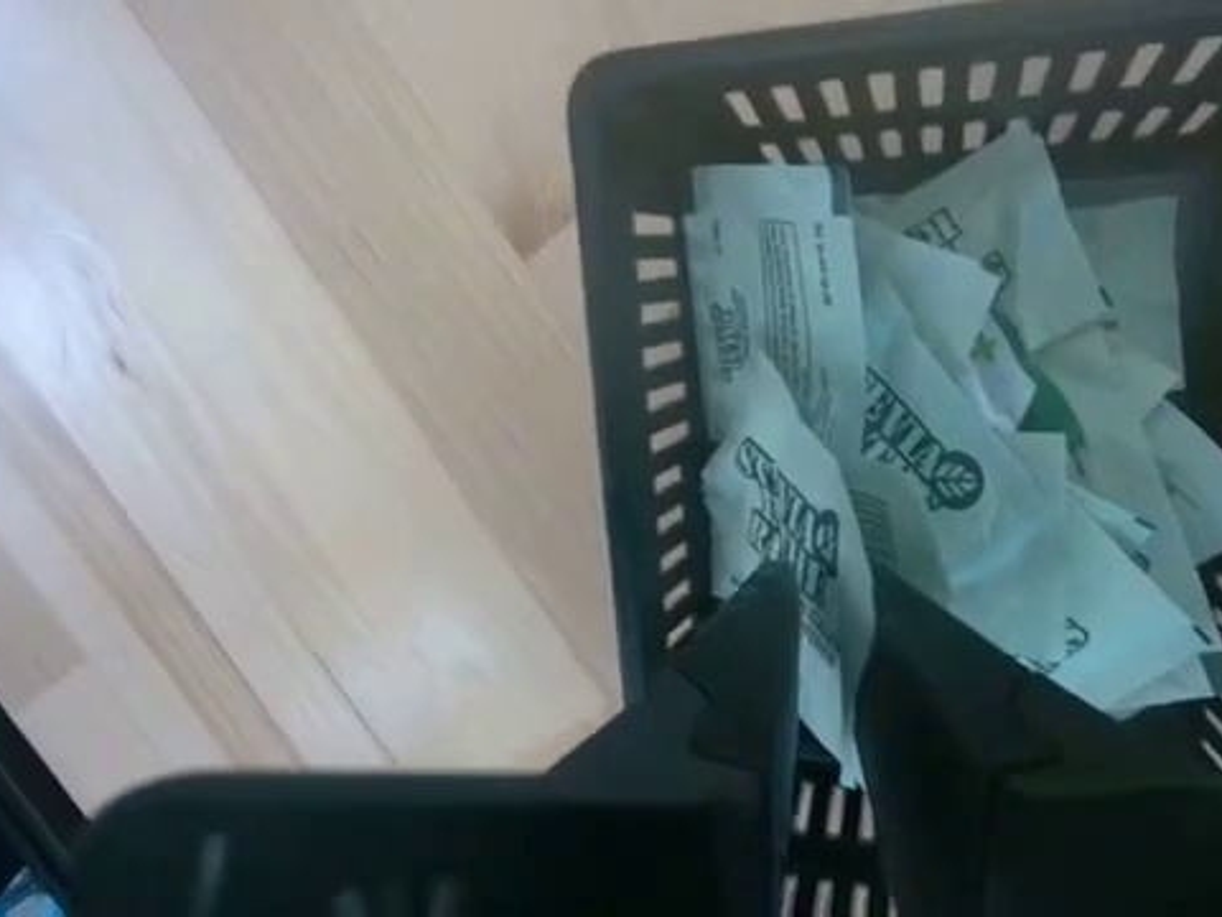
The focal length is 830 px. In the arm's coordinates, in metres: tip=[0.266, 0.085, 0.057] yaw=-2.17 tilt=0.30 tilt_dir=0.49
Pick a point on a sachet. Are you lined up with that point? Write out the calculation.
Sachet: pixel (785, 520)
Where the gripper would land: (872, 475)
Gap right in the image ≈ -0.009 m
Gap up in the image ≈ 0.004 m
Image right, in the arm's axes = (cos(yaw), sin(yaw)) = (cos(-2.17), sin(-2.17)) = (-0.564, -0.826)
Image up, in the arm's axes = (-sin(yaw), cos(yaw)) = (0.826, -0.564)
Move = gap right × image right + gap up × image up = -0.009 × (-0.564, -0.826) + 0.004 × (0.826, -0.564) = (0.008, 0.005) m
New position = tip + move = (0.266, 0.085) + (0.008, 0.005) = (0.274, 0.090) m
Length of the move = √(0.008² + 0.005²) = 0.009 m
Lined up (within 0.02 m)? 0.009 < 0.02, so yes
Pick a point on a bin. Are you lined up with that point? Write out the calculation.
Bin: pixel (630, 383)
Where the gripper would land: (872, 475)
Gap right in the image ≈ -0.033 m
Gap up in the image ≈ 0.025 m
Image right, in the arm's axes = (cos(yaw), sin(yaw)) = (cos(-2.17), sin(-2.17)) = (-0.564, -0.826)
Image up, in the arm's axes = (-sin(yaw), cos(yaw)) = (0.826, -0.564)
Move = gap right × image right + gap up × image up = -0.033 × (-0.564, -0.826) + 0.025 × (0.826, -0.564) = (0.039, 0.013) m
New position = tip + move = (0.266, 0.085) + (0.039, 0.013) = (0.305, 0.098) m
Length of the move = √(0.039² + 0.013²) = 0.041 m
Lined up (within 0.02 m)? 0.041 ≥ 0.02, so no
